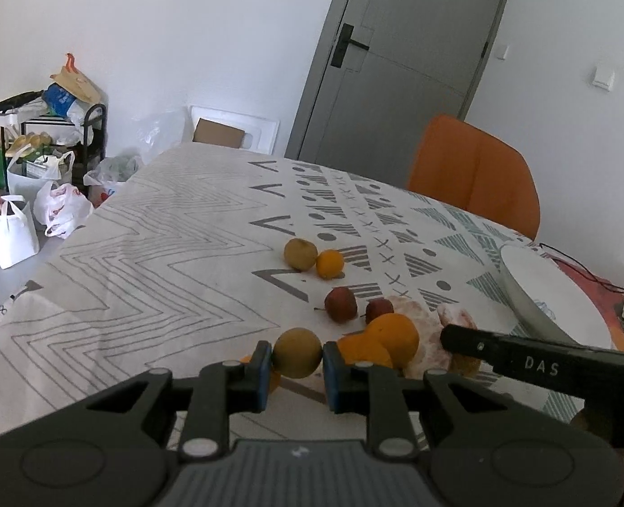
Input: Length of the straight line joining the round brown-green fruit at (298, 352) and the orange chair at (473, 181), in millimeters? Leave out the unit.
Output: 885
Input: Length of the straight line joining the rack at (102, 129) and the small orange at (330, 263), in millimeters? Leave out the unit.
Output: 1767
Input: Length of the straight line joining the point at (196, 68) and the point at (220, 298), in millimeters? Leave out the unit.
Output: 1598
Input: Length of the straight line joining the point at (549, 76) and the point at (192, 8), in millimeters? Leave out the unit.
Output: 1662
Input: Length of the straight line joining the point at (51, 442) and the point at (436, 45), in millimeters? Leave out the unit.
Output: 1929
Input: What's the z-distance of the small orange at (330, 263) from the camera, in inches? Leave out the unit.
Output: 11.0
